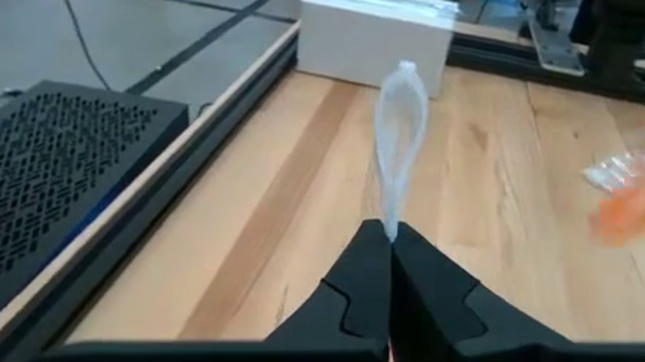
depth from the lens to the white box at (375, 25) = 0.478 m
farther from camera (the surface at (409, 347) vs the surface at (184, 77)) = The surface at (184, 77)
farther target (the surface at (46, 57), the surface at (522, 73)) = The surface at (46, 57)
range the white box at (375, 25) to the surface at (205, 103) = 1.530 m
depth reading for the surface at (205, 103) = 1.910 m
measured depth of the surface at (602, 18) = 0.530 m
